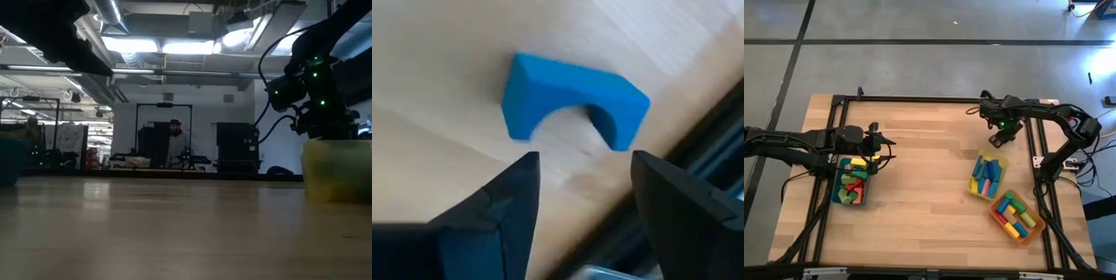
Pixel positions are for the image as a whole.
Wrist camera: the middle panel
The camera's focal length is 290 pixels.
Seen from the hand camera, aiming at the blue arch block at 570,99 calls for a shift up.
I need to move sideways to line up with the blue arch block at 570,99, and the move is 0.4 cm left.
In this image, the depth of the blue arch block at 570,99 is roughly 12.0 cm.
